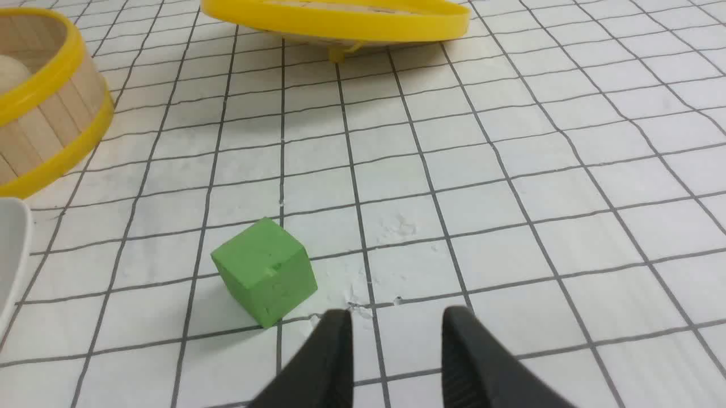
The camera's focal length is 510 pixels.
Nearer to camera: the point at (62,264), or the point at (586,280)?
the point at (586,280)
Could you tell me how far apart the point at (66,292) and the point at (101,45) really are? Roughly is fine.
roughly 358mm
Any idea how far the point at (647,232) is from the point at (660,336)? Roughly is fine.
roughly 68mm
What depth does the camera see the point at (660,336) at? Roughly is fine.
roughly 239mm
